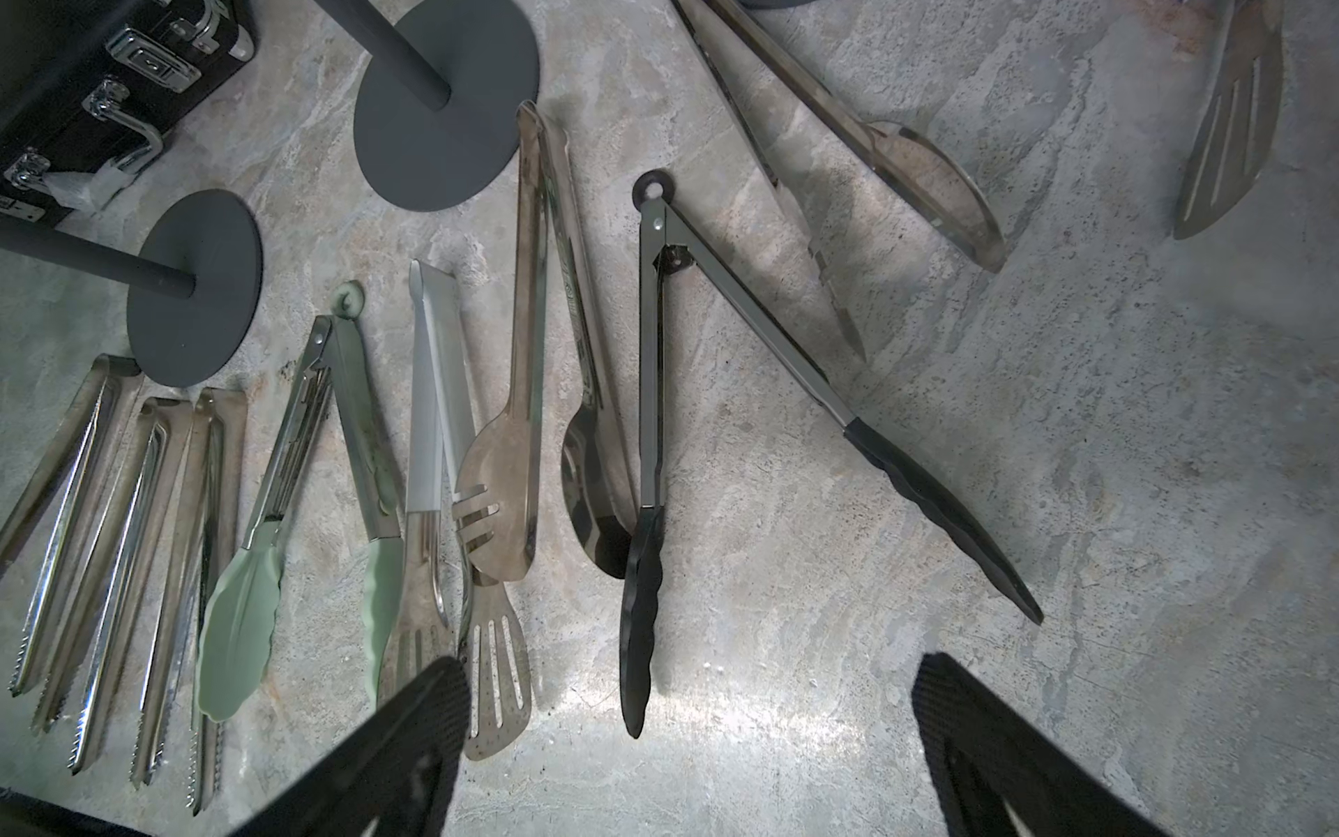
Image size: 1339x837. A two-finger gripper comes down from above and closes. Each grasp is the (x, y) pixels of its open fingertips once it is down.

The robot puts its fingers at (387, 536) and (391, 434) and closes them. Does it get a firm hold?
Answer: No

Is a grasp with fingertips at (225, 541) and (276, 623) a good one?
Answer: No

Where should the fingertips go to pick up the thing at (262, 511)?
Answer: [[354, 506], [425, 462]]

